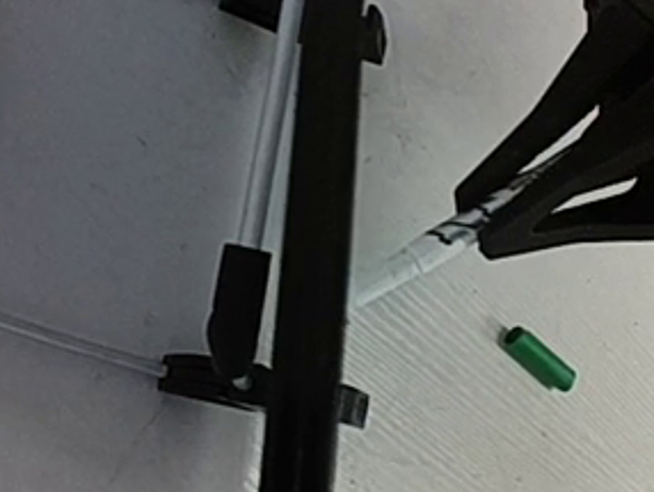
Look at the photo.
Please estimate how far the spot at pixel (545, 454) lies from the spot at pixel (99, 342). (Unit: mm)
Around 216 millimeters, point to point.

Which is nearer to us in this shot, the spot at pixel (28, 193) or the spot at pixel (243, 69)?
It's the spot at pixel (28, 193).

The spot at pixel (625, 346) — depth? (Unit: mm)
About 403 millimeters from the camera.

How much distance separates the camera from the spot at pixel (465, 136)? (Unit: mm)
Looks like 369 millimeters.

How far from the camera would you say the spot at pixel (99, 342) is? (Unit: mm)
It's roughly 254 millimeters from the lens.

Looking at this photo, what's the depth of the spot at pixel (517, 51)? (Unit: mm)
I'd say 409 millimeters.

